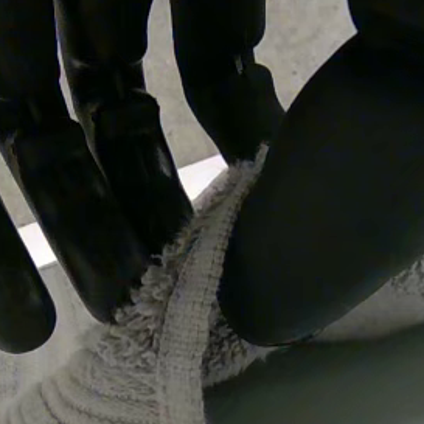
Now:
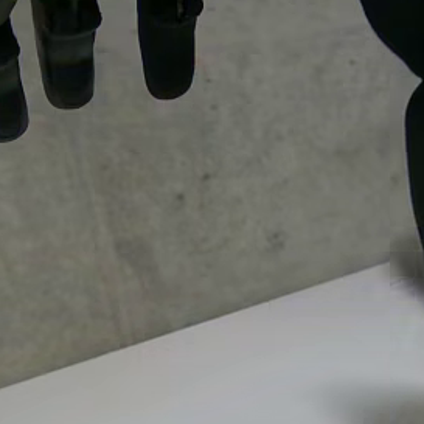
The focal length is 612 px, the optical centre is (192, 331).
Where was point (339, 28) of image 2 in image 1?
out of view
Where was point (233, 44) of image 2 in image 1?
out of view
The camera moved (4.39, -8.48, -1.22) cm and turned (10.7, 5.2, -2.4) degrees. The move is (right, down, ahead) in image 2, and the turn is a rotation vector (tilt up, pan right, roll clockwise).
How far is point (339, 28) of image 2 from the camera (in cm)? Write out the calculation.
Match in image 1: out of view, so can't triangulate
Estimated depth: about 73.2 cm
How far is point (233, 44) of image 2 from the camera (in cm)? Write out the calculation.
Match in image 1: out of view, so can't triangulate
Estimated depth: about 68.6 cm
